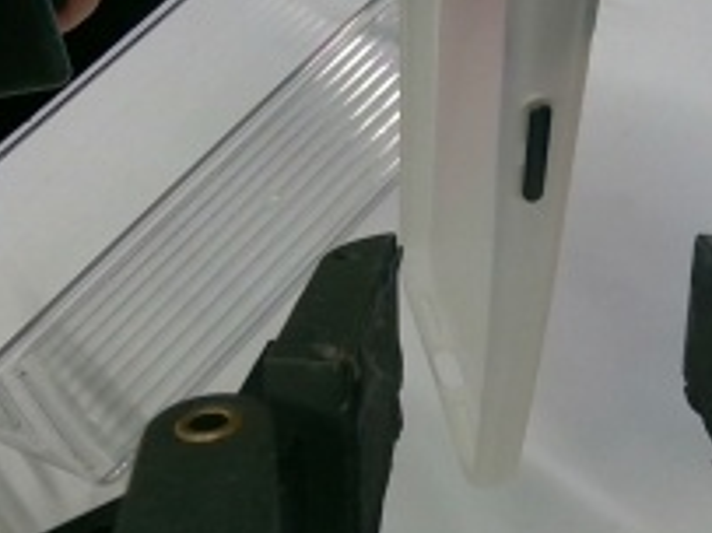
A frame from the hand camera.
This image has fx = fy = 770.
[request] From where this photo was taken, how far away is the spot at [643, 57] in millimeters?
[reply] 298
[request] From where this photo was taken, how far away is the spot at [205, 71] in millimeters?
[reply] 423
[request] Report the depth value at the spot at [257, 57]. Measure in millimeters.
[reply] 413
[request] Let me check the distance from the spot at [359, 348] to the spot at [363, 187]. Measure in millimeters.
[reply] 251
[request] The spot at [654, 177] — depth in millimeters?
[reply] 264
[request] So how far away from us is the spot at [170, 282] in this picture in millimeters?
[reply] 341
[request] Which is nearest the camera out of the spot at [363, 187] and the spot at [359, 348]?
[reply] spot at [359, 348]
